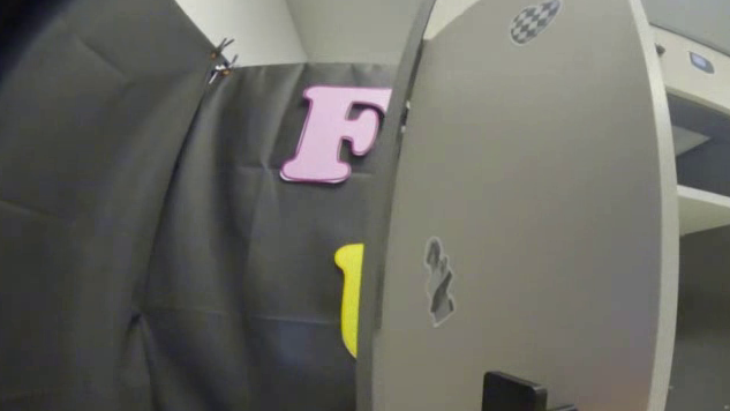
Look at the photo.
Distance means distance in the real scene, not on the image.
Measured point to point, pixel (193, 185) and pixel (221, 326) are 363 mm apart.
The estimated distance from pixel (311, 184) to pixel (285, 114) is 221 mm.
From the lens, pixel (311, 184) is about 761 mm away.
